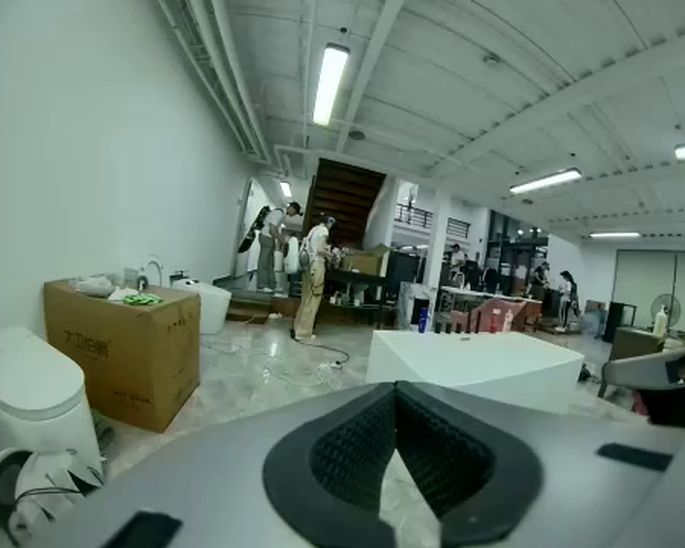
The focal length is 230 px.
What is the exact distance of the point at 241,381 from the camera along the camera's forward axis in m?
1.636

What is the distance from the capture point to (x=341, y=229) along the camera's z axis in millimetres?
5207

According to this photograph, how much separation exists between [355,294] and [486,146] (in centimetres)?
278.6

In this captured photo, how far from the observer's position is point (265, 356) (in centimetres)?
211.1

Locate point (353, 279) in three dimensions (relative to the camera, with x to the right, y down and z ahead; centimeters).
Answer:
(15.3, 7.3, 318.3)

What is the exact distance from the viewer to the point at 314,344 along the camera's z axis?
257.7 centimetres

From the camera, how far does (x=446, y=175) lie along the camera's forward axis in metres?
3.672

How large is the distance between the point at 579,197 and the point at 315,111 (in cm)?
452.7

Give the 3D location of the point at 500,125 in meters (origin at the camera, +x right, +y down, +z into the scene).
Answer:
(1.725, -1.756, 1.971)

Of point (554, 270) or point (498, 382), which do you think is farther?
point (554, 270)

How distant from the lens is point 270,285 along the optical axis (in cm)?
378.5

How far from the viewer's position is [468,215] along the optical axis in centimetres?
468.8

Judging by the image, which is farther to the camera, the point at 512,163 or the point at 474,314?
the point at 512,163

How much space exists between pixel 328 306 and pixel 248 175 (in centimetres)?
298.2

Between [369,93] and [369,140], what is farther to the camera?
[369,140]

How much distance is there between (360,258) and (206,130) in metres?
2.686

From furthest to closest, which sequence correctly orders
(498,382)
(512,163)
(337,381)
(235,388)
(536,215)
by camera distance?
(536,215) → (512,163) → (337,381) → (235,388) → (498,382)

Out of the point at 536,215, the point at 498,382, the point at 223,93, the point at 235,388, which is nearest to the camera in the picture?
the point at 498,382

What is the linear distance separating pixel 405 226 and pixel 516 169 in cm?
285.8

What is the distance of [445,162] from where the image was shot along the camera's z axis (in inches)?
126.87

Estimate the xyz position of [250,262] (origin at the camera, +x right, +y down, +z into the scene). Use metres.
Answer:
(-2.007, -0.245, 5.029)

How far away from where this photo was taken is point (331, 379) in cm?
184.0

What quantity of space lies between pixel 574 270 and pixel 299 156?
700.0 cm
